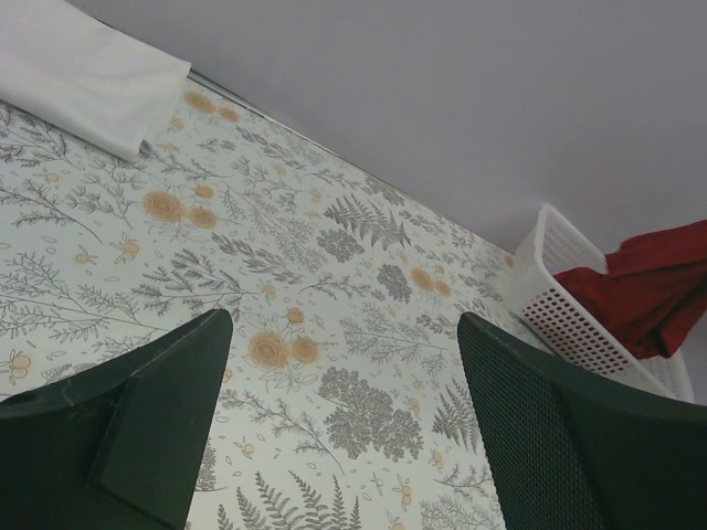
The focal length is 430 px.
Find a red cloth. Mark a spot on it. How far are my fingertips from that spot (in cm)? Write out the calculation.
Where the fingertips would meet: pixel (340, 321), depth ≈ 14.9 cm
Red cloth: pixel (649, 300), depth ≈ 64.3 cm
Forward = object depth - fingertip depth = 64.3 - 14.9 = 49.4 cm
Right of the fingertips ≈ 45.8 cm
Down from the fingertips ≈ 3.0 cm
Distance = √(forward² + right² + down²) = √(49.4² + 45.8² + 3.0²) = 67.4 cm
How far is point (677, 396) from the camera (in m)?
0.673
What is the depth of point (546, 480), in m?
0.085
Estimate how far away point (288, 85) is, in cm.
63.8
